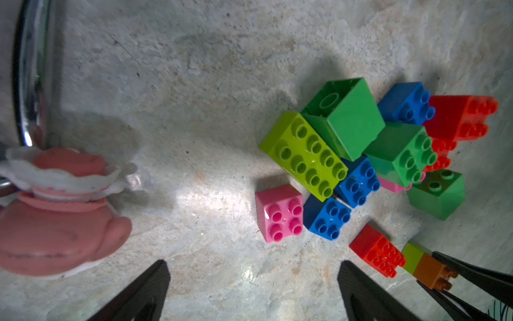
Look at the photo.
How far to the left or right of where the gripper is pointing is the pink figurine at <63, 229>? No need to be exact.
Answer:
3 in left.
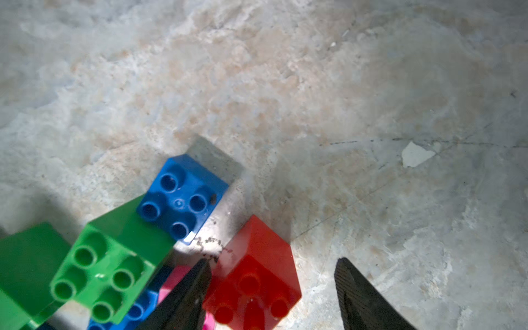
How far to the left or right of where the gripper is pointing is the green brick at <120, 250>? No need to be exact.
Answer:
2 in left.
